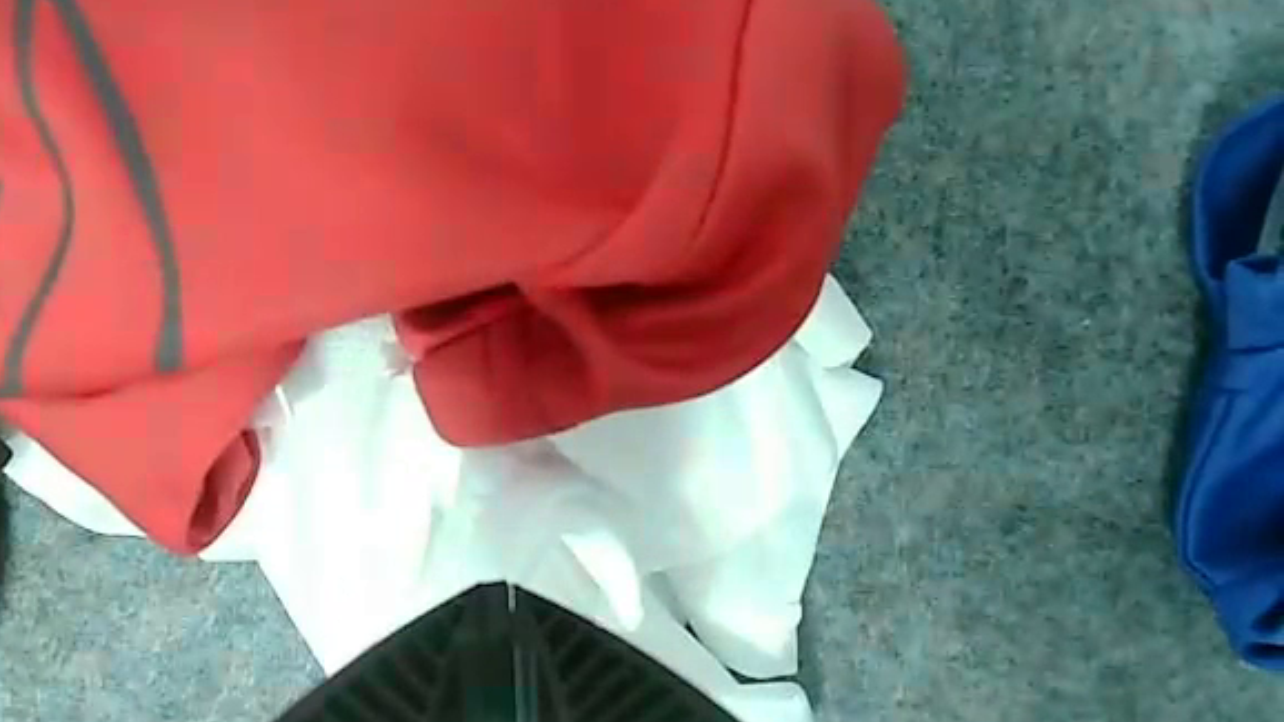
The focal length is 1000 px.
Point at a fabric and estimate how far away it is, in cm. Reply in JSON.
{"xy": [1231, 487], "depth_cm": 21.0}
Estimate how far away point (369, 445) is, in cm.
14.4
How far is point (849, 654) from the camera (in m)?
0.236
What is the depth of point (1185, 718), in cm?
23.5
